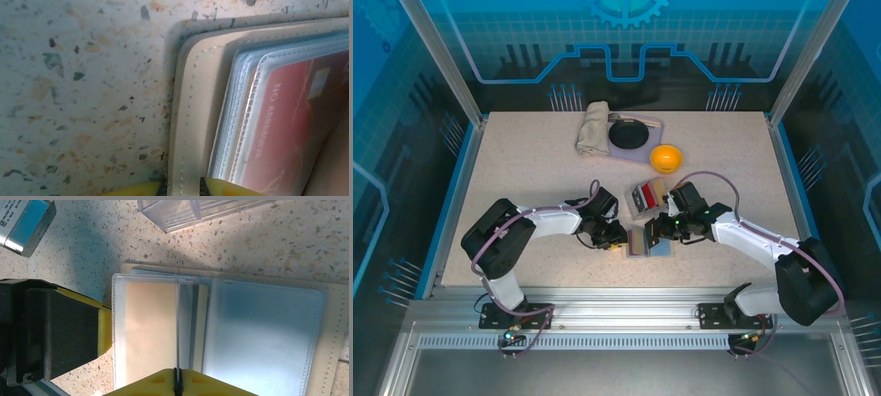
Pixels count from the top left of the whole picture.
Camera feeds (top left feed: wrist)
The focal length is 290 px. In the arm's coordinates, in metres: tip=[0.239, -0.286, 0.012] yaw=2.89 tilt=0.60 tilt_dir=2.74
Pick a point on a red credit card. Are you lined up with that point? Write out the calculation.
Red credit card: pixel (295, 124)
Going straight down, the gripper lands at: (181, 191)
Gap right in the picture ~ 0.039 m
Gap up in the picture ~ 0.016 m
Picture right, in the arm's axes = (cos(yaw), sin(yaw)) = (cos(2.89), sin(2.89)) = (-0.969, 0.249)
Picture up, in the arm's axes = (-sin(yaw), cos(yaw)) = (-0.249, -0.969)
Move = gap right * picture right + gap up * picture up = 0.039 * (-0.969, 0.249) + 0.016 * (-0.249, -0.969) = (-0.042, -0.006) m
Target = tip + move = (0.239, -0.286) + (-0.042, -0.006) = (0.197, -0.292) m
Length of the move = sqrt((-0.042)**2 + (-0.006)**2) = 0.042 m
Lined up (within 0.02 m)? 0.042 >= 0.02, so no
